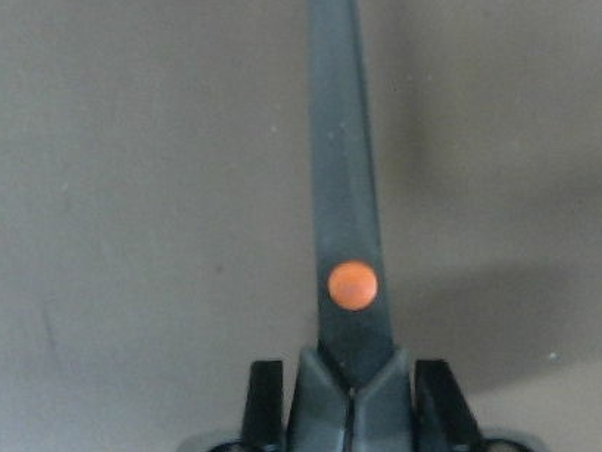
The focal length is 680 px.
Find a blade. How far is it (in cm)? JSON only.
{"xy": [355, 340], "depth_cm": 14.2}
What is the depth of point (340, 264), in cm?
14.1
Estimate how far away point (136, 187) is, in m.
0.159
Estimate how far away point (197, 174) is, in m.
0.158
